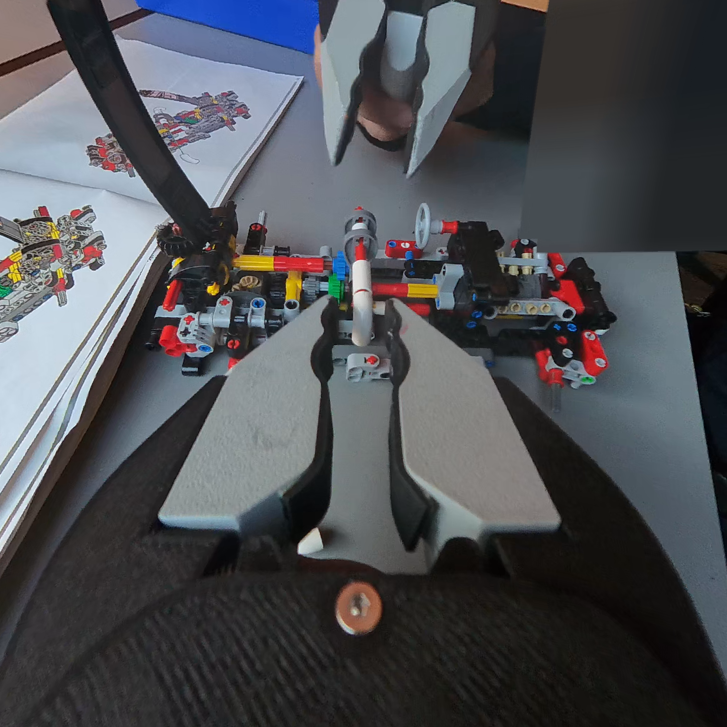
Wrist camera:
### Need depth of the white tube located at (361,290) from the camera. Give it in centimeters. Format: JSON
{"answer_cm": 15.3}

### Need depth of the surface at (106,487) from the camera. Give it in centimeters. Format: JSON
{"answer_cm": 7.1}

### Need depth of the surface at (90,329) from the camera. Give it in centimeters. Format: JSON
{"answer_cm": 17.8}

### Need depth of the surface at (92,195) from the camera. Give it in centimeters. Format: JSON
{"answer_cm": 22.0}

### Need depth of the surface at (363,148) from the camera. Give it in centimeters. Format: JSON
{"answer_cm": 31.8}

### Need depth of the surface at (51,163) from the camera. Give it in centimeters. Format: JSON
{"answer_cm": 25.9}

